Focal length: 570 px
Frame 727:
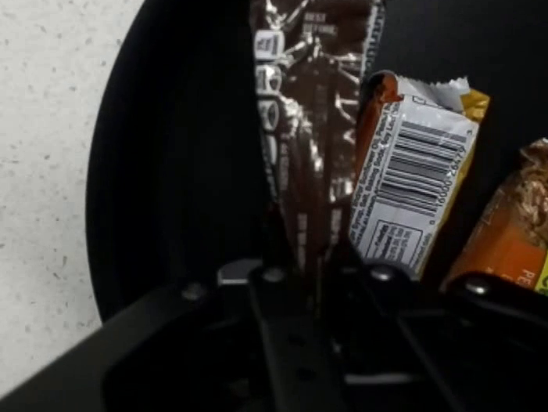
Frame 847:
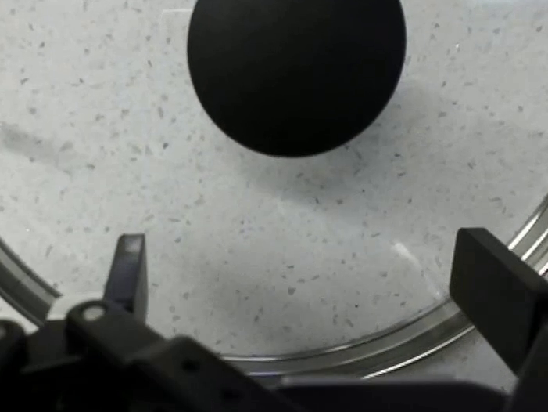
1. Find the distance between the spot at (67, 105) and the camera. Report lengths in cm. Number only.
20.9
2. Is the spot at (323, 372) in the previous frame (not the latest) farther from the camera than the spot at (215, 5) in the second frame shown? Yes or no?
no
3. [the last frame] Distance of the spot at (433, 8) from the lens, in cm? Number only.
22.0
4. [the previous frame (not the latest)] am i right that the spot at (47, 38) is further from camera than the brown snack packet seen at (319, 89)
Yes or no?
yes
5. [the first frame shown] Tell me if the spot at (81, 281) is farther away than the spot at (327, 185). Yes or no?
yes
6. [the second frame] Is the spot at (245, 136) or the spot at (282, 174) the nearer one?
spot at (245, 136)
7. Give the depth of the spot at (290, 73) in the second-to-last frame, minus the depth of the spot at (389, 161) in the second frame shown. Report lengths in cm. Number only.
-9.9
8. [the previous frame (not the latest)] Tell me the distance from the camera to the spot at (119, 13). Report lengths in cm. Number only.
22.6
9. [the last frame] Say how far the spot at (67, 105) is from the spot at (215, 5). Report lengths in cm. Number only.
9.1
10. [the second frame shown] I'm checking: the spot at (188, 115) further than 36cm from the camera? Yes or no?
no
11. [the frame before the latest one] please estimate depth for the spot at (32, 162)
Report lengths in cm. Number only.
24.0
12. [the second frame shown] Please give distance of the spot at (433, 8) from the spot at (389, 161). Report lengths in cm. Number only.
5.9
